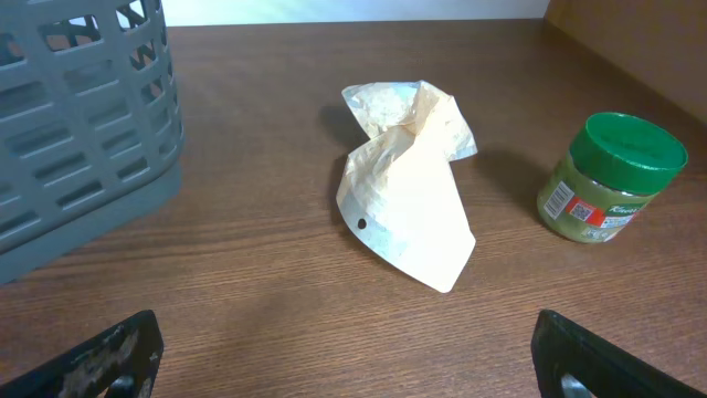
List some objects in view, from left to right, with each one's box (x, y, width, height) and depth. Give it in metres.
- gray plastic basket: [0, 0, 184, 283]; 0.200 m
- crumpled white paper: [337, 81, 140, 212]; 0.240 m
- green-lidded jar: [537, 113, 151, 130]; 0.239 m

